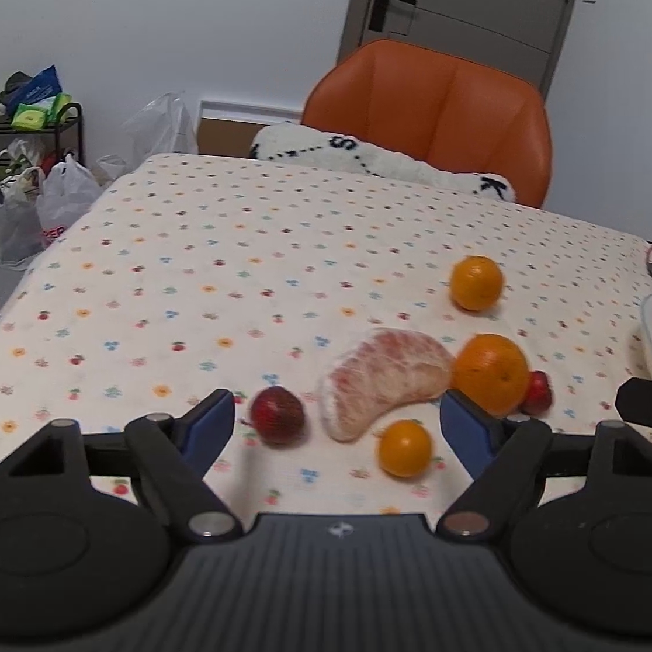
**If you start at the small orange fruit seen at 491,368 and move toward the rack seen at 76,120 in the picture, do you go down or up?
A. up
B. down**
A

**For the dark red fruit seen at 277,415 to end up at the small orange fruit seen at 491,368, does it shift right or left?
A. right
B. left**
A

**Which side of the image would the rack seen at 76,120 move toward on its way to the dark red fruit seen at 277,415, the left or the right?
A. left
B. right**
B

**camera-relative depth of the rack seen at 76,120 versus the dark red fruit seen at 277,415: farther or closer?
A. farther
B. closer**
A

